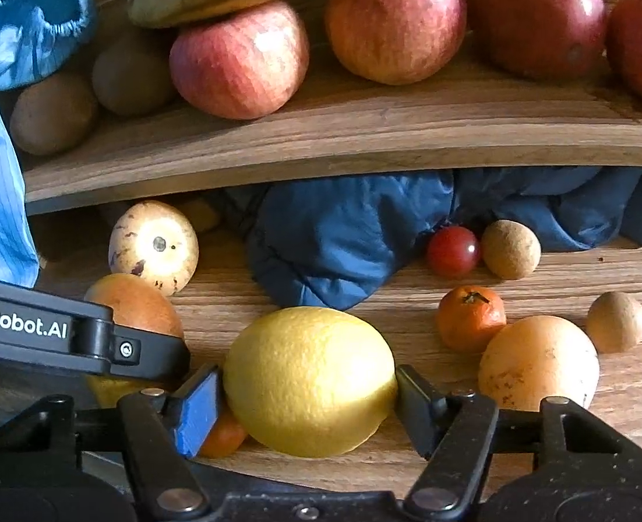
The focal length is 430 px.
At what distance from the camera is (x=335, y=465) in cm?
16.3

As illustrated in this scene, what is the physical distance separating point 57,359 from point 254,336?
0.064m

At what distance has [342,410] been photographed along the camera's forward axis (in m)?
0.120

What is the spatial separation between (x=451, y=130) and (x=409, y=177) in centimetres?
2.7

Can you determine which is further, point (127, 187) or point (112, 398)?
point (127, 187)

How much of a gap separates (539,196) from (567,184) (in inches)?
0.62

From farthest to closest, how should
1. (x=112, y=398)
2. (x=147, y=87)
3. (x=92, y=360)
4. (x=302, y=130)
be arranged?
(x=147, y=87) > (x=302, y=130) > (x=112, y=398) > (x=92, y=360)

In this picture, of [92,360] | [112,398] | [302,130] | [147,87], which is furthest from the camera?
[147,87]

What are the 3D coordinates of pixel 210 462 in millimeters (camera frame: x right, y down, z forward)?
(-47, 87, 170)

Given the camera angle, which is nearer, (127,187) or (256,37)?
(256,37)

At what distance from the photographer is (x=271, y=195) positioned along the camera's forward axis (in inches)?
7.84

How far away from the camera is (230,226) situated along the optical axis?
0.827 feet

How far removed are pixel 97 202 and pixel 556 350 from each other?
22.6 centimetres

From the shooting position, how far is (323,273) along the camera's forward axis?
199 mm

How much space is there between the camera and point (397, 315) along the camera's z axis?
19.9 centimetres

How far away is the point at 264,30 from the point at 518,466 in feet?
0.644

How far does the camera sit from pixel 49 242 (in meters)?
0.273

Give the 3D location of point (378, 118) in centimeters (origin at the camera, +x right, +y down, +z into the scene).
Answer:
(2.6, -6.2, 18.3)

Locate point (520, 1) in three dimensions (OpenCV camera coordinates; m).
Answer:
(0.086, -0.110, 0.147)

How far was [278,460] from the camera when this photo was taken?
0.168m

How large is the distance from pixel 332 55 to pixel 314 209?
9.4cm

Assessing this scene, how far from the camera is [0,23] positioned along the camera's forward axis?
176 mm

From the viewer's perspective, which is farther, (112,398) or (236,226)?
(236,226)
